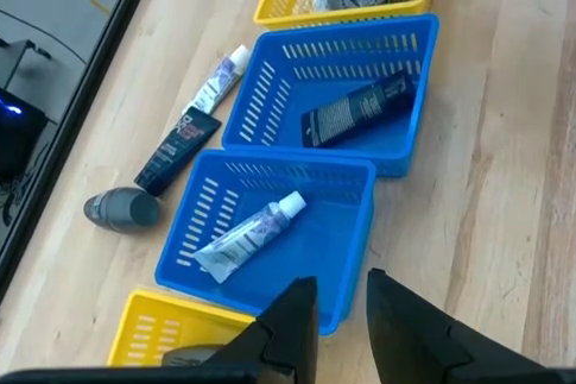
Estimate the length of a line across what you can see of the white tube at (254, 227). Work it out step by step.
Physical size ≈ 9.7 cm
Endpoints: (207, 269), (296, 192)
Size in the image = sqrt((296 - 207)^2 + (269 - 192)^2) = 118 px
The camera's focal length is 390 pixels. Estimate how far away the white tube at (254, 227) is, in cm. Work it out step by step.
Distance = focal length * physical size / size in the image = 390 * 9.7 / 118 = 32.1 cm
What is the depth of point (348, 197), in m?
0.296
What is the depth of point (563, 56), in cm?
27.5
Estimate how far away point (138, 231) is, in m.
0.399
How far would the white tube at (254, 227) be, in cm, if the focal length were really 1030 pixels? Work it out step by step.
Distance = focal length * physical size / size in the image = 1030 * 9.7 / 118 = 84.7 cm
